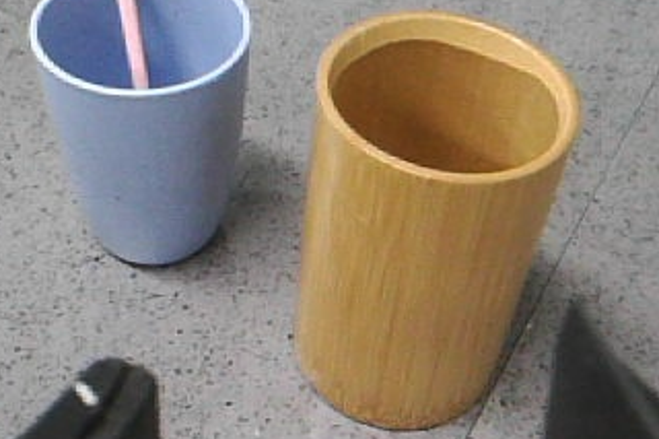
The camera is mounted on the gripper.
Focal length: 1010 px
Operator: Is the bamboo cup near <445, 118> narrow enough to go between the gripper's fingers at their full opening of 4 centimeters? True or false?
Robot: False.
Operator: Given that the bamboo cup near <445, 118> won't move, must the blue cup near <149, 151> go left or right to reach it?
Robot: right
